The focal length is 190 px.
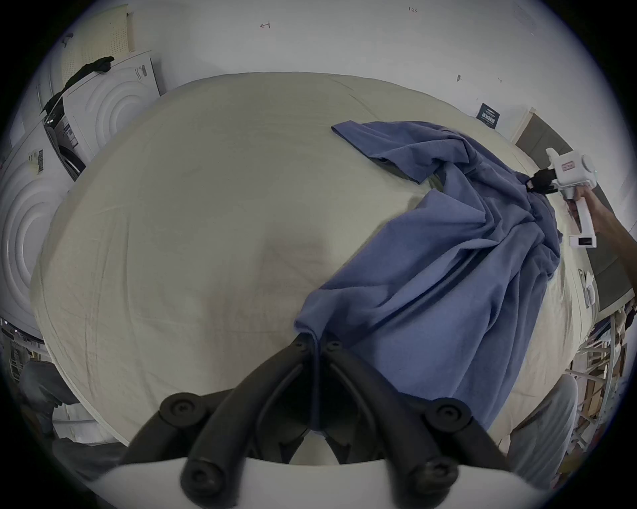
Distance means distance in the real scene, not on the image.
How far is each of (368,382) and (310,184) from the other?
0.165 meters

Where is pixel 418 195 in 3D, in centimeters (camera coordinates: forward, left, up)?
(17.8, -10.6, 6.3)

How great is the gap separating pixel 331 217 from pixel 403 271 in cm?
7.5

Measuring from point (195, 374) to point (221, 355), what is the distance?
0.087 feet

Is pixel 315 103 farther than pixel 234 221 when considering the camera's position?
Yes

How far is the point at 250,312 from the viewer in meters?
0.117

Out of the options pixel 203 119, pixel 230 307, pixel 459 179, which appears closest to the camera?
pixel 230 307

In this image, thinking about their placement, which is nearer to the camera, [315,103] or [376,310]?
[376,310]

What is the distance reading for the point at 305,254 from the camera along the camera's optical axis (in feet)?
0.457

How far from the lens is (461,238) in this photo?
15.3 cm

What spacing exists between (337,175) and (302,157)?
0.050m

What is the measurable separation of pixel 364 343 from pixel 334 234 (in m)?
0.086

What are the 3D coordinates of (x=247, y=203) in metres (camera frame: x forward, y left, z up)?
(0.158, 0.064, 0.046)

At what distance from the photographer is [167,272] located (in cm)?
12.3

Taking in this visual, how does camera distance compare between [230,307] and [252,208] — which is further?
[252,208]

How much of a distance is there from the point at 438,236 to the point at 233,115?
36.7cm

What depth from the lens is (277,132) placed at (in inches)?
8.73

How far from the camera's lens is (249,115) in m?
0.252

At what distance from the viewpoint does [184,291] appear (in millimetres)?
118

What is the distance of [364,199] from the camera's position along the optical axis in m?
0.170

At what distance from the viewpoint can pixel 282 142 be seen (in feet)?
0.685

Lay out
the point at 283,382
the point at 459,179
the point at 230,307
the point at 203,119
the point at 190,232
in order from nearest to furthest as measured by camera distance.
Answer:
1. the point at 283,382
2. the point at 230,307
3. the point at 190,232
4. the point at 459,179
5. the point at 203,119

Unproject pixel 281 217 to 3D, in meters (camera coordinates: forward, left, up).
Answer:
(0.153, 0.030, 0.030)
